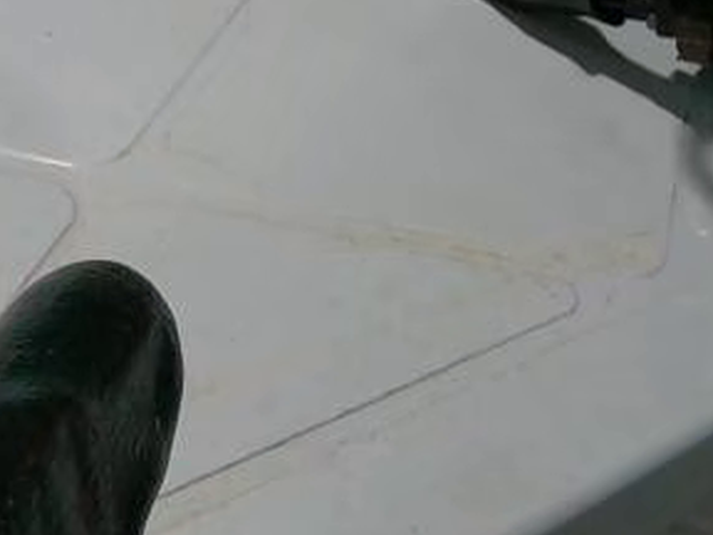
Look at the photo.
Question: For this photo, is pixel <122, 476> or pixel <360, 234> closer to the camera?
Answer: pixel <122, 476>

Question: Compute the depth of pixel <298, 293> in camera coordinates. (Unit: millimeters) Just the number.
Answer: 174

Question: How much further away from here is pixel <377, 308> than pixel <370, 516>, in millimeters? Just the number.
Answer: 27

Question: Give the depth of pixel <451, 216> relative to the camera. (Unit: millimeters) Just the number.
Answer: 192

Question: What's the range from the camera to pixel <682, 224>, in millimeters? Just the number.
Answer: 199

